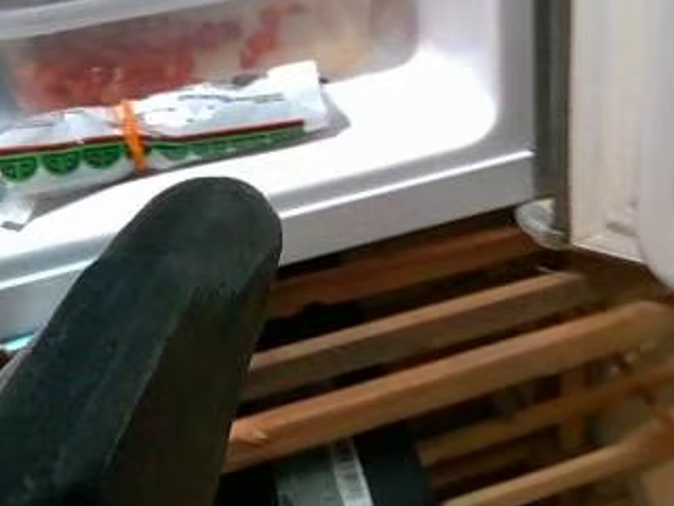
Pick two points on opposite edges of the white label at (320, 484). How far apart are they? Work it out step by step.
Physical span ≈ 4.3 cm
Edge pixels: (279, 497), (364, 472)
Apparent span = √((364 − 279)² + (497 − 472)²) = 89 px
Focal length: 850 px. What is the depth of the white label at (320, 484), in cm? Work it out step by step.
Distance from the camera = focal length × physical span / apparent span = 850 × 4.3 / 89 = 41.1 cm
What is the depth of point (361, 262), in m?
0.347
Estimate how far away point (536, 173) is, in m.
0.338
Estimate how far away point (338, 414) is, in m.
0.283
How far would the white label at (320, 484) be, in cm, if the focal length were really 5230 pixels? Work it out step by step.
Distance from the camera = focal length × physical span / apparent span = 5230 × 4.3 / 89 = 252.7 cm
